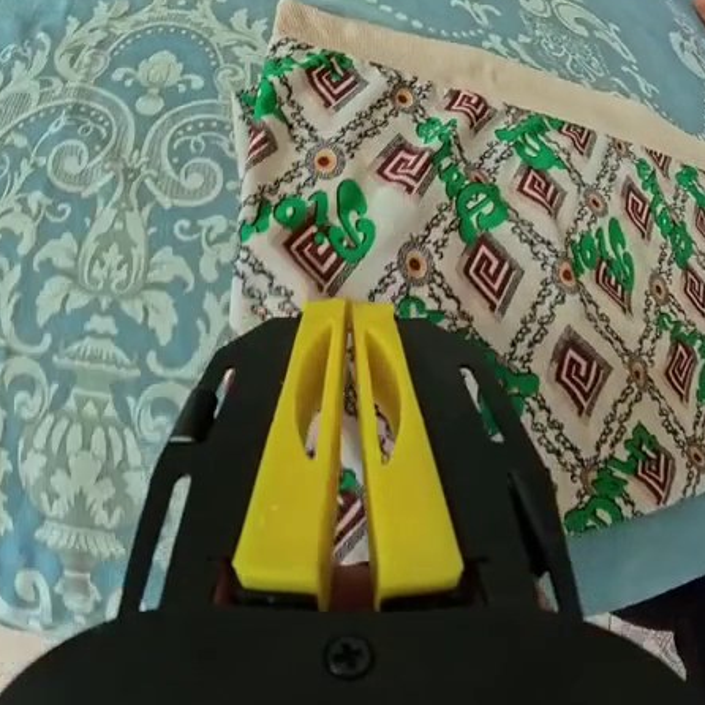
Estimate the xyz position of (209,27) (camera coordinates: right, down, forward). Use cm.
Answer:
(-11.0, -24.8, 27.5)

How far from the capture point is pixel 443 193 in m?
0.274

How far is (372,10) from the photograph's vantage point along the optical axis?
12.62 inches

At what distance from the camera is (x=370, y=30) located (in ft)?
0.992

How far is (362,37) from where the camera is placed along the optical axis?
29.6 centimetres

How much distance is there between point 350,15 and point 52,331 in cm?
33.6

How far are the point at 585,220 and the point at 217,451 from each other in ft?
1.085

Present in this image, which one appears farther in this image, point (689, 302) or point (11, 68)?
point (689, 302)

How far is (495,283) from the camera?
27.3cm

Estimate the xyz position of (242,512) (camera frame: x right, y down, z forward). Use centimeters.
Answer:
(-1.8, 2.7, 7.1)

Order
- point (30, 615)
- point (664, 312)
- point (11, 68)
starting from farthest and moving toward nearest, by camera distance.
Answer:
point (664, 312)
point (11, 68)
point (30, 615)

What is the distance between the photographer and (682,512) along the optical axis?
0.911 ft

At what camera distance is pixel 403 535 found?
6.9 cm

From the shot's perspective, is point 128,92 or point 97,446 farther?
point 128,92

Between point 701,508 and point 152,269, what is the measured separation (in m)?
0.432

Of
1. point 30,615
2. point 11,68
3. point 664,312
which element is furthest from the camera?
point 664,312

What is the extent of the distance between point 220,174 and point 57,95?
0.139 metres

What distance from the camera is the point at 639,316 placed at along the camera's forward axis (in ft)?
0.988

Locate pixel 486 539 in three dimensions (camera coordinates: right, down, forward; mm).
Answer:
(22, 31, 68)

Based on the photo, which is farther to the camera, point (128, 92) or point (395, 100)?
point (395, 100)

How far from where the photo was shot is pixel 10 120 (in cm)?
21.9

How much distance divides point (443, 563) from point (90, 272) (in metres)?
0.232

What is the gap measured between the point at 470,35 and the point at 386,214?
9.63 inches
